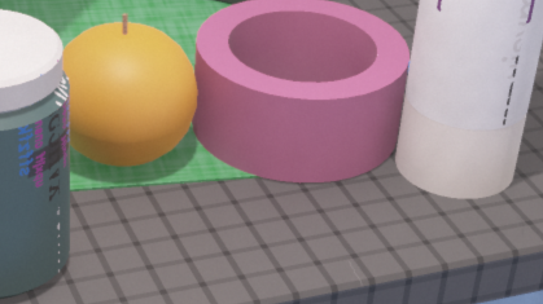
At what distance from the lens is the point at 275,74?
0.77 m

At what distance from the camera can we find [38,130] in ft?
1.86

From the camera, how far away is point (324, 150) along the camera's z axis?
0.69 meters

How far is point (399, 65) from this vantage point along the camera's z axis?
28.00 inches

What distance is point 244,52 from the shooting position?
0.75 meters

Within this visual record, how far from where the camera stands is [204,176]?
0.70 meters

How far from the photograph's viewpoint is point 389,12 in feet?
2.85

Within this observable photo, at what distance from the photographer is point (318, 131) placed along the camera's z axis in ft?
2.25

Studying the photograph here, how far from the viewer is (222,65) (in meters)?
0.70
